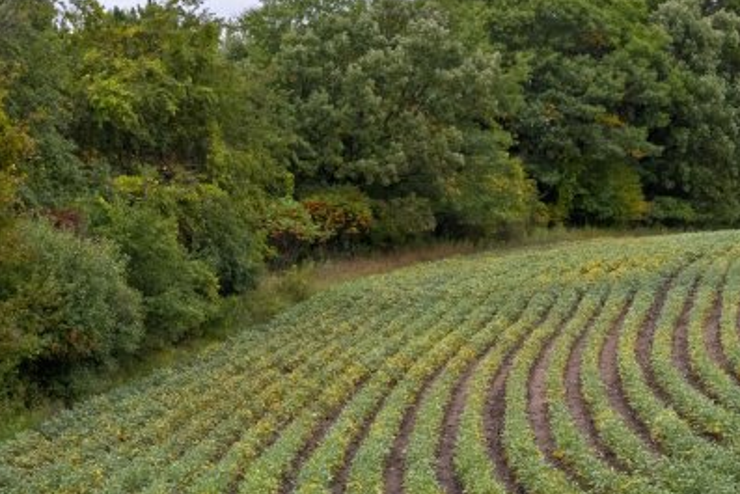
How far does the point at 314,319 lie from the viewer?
31.3 meters

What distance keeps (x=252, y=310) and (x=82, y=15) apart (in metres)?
10.1

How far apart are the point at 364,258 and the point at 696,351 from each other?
2407cm

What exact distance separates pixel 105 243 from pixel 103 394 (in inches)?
159

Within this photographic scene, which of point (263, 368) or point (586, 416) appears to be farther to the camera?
point (263, 368)

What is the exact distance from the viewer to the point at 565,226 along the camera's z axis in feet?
181

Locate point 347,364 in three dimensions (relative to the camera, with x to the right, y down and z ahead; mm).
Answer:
(-455, 2391, 24353)

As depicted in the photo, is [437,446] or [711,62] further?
[711,62]

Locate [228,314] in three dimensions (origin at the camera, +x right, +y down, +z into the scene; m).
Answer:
(-3.74, 1.78, 31.81)

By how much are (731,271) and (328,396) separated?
15335mm

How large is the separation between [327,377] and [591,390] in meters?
5.70

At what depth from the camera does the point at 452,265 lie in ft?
136

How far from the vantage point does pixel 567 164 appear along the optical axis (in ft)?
181

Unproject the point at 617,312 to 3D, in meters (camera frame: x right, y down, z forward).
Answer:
(5.93, 1.56, 28.40)

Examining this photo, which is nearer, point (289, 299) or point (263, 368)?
point (263, 368)

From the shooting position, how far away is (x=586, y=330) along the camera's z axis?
26.5m

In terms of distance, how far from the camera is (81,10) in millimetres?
35446

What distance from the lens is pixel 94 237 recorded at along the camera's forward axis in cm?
2795

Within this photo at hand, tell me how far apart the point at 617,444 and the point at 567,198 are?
39831 mm

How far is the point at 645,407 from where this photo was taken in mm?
17872

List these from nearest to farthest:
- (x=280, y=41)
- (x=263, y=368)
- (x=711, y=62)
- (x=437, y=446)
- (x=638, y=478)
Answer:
(x=638, y=478), (x=437, y=446), (x=263, y=368), (x=280, y=41), (x=711, y=62)

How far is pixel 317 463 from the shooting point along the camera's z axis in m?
16.2

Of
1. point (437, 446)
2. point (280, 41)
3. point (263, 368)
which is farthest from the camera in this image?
point (280, 41)
